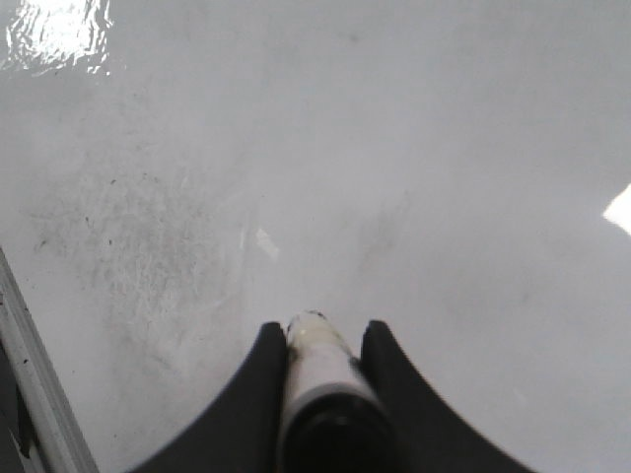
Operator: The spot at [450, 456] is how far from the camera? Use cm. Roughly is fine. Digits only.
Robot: 6
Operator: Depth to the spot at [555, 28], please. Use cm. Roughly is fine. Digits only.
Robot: 23
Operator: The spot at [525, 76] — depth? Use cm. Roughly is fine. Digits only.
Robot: 23
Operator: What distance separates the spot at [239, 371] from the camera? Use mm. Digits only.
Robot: 88
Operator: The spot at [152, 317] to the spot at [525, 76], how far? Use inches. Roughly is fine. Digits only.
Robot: 9
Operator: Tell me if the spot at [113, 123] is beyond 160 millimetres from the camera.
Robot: Yep.
